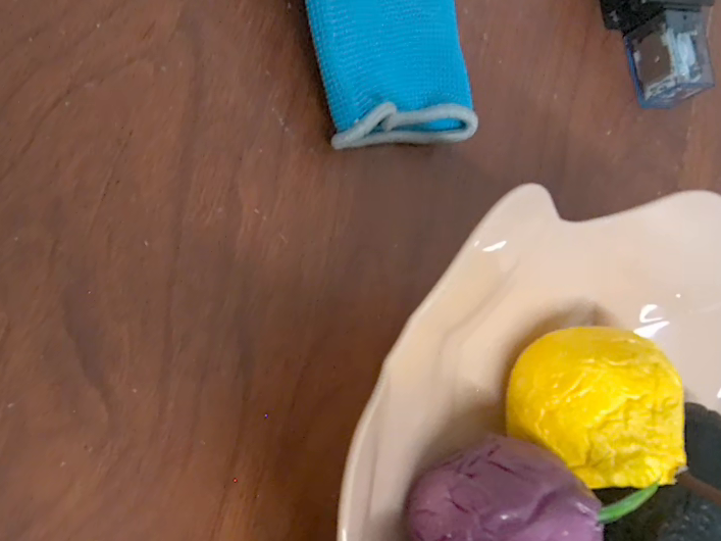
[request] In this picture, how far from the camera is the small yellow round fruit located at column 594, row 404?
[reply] About 9.6 inches.
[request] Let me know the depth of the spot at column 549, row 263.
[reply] About 10.5 inches.
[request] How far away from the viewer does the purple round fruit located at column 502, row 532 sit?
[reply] About 8.3 inches.
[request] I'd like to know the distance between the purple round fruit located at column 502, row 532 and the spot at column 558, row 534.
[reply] About 0.6 inches.
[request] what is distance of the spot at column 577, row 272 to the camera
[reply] About 10.9 inches.
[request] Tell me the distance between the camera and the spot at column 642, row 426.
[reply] About 9.4 inches.
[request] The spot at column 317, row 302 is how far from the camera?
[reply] About 10.1 inches.
